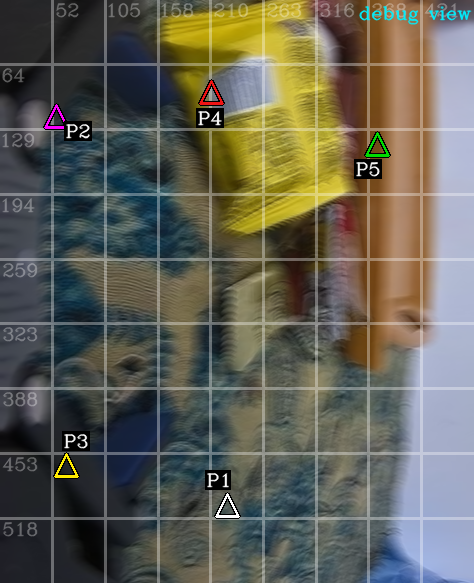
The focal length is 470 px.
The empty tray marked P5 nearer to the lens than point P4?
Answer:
no
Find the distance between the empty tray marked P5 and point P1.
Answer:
22.2 cm
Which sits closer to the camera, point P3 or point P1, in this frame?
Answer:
point P3
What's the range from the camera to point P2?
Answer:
6.3 cm
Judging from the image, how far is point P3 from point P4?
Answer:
12.8 cm
